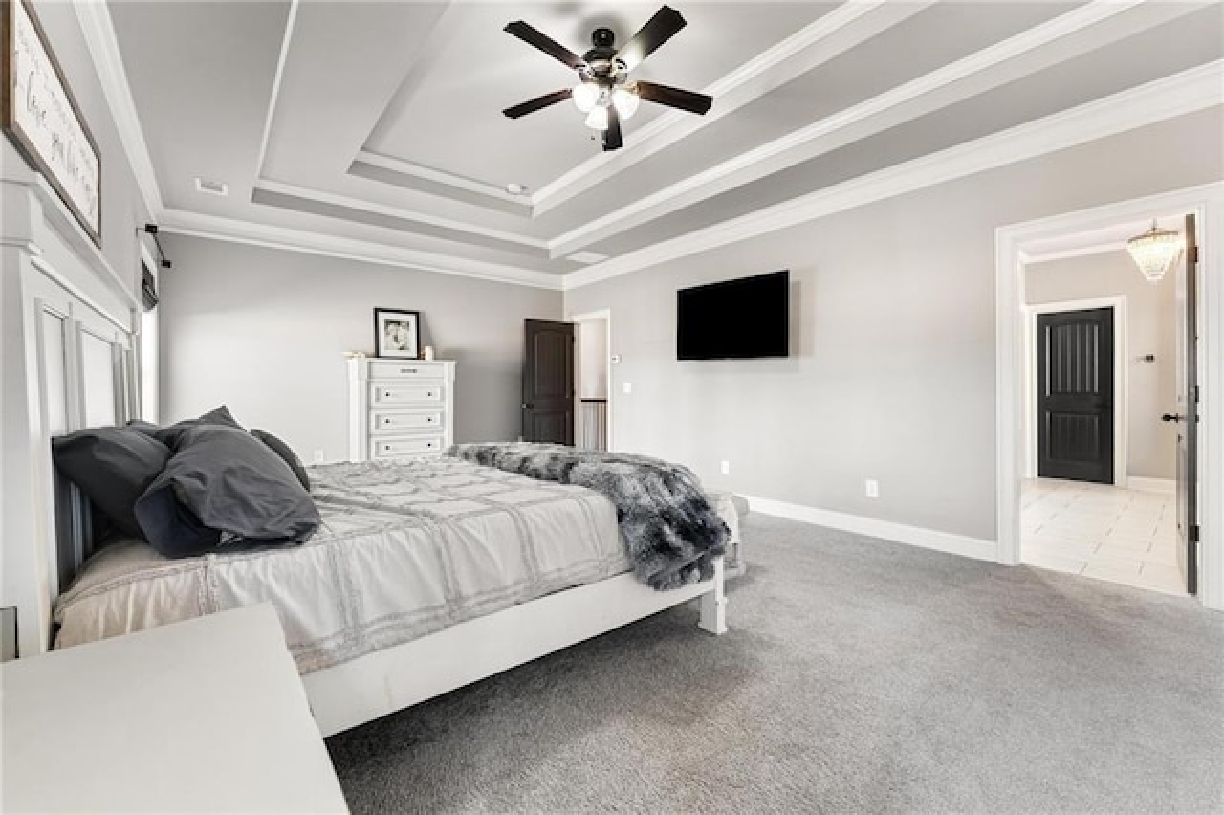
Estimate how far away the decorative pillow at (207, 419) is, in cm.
184.2
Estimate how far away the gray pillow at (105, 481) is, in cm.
135.3
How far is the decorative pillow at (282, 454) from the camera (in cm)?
220.7
